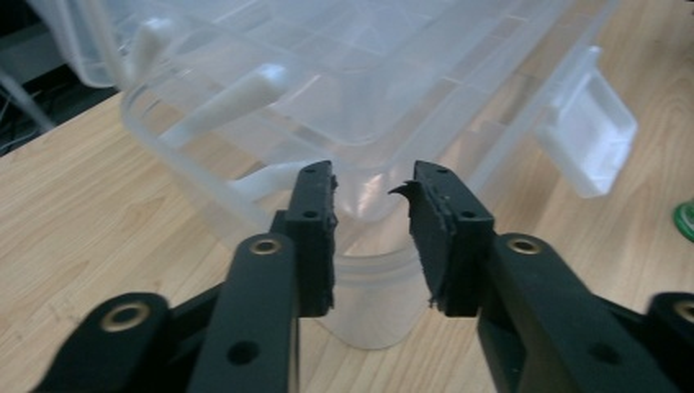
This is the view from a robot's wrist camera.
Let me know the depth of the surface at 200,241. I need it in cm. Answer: Roughly 25.1 cm
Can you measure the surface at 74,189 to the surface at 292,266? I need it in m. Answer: Roughly 0.316 m
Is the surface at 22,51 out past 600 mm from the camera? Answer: Yes
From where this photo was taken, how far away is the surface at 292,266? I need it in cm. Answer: Roughly 7.0 cm
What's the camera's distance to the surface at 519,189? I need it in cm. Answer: Roughly 25.8 cm
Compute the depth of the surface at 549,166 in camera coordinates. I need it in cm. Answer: Roughly 27.0 cm
